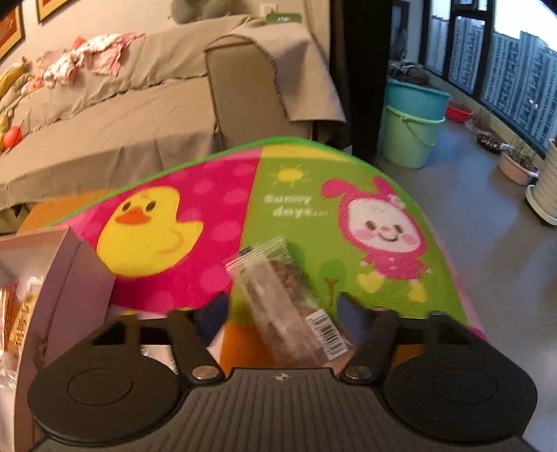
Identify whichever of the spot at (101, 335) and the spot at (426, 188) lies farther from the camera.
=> the spot at (426, 188)
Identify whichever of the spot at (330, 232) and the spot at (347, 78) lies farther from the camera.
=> the spot at (347, 78)
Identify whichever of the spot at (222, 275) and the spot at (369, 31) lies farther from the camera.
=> the spot at (369, 31)
